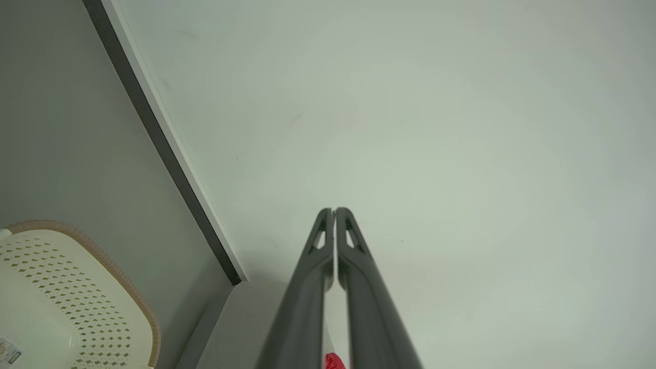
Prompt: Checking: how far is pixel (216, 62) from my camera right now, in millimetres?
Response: 522 mm

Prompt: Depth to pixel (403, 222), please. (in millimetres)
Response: 713 mm

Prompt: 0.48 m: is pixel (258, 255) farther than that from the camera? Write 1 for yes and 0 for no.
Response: 1

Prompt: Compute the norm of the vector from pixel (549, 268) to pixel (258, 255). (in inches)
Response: 36.9 in

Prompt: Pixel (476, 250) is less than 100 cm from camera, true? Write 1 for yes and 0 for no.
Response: 1

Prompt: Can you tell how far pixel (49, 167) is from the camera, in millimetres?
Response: 403 mm

